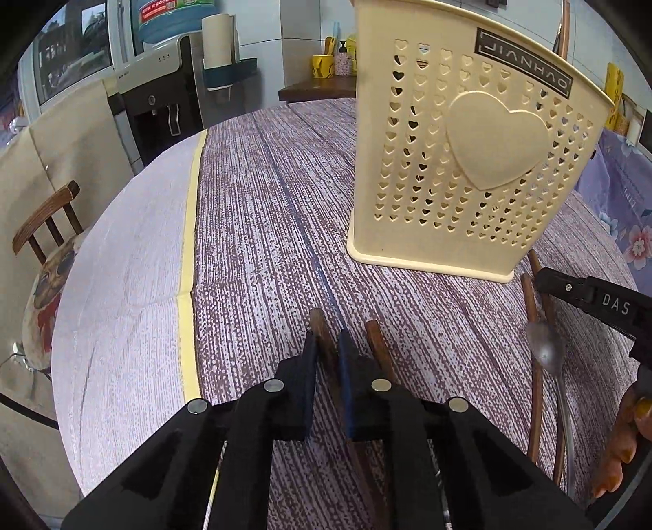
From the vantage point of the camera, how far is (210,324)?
0.443 ft

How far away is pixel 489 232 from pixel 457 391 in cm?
9.3

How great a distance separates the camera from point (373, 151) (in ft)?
0.340

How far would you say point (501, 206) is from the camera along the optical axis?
0.358 ft

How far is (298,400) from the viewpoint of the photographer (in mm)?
72

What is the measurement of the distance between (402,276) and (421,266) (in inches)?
0.59

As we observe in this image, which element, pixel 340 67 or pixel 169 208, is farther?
pixel 340 67

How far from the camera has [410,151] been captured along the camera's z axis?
100 mm

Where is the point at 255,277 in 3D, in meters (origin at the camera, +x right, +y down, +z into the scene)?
(-0.045, 0.003, 0.154)

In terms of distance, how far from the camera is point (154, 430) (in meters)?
0.091

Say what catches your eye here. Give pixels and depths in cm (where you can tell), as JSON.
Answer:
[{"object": "brown chopstick", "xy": [320, 326], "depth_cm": 13.3}, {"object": "cream plastic utensil holder", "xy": [468, 162], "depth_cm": 9.4}, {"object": "wooden chair", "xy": [47, 208]}, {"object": "metal spoon", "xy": [546, 350]}]

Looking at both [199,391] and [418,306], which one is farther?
[418,306]

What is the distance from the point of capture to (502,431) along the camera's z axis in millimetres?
91

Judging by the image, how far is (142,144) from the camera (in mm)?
593

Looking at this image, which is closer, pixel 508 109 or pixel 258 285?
pixel 508 109

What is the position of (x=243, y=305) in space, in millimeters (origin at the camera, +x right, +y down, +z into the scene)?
(-50, 19, 144)

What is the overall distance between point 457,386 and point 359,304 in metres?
0.074

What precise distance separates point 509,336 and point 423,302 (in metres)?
0.066
